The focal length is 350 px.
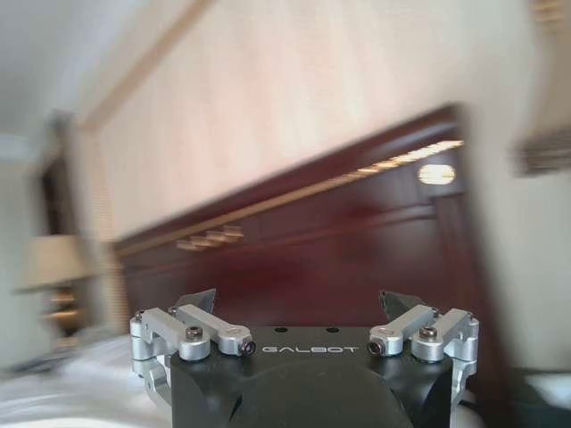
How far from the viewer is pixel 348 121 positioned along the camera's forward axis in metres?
1.098

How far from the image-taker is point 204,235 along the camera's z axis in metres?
1.477

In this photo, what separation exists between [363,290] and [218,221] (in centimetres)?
66.8

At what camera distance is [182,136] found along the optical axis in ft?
5.498

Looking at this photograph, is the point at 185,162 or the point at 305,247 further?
the point at 185,162

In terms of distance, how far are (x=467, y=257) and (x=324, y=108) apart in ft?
2.102

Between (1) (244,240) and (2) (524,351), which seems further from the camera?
(1) (244,240)

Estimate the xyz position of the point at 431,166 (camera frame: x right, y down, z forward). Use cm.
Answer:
(35.9, -12.0, 83.9)

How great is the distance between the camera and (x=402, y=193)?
894mm

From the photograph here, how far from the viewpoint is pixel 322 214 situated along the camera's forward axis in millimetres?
1070

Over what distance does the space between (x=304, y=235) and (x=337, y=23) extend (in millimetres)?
675

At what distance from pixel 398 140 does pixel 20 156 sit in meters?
3.927

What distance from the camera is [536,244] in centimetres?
79.9

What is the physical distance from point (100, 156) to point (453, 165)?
2.253m

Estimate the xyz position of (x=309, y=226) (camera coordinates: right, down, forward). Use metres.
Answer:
(0.085, 0.031, 1.106)

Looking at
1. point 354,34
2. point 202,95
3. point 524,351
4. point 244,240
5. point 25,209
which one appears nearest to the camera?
point 524,351

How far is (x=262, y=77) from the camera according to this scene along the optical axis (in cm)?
131.0

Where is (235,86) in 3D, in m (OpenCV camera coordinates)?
(-0.189, -0.526, 1.407)

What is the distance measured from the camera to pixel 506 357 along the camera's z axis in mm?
794

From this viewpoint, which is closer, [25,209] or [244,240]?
[244,240]

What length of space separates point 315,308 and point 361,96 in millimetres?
673

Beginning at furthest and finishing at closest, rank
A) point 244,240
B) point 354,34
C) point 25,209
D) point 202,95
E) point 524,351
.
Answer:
point 25,209 > point 202,95 > point 244,240 > point 354,34 > point 524,351

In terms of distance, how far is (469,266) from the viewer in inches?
31.54
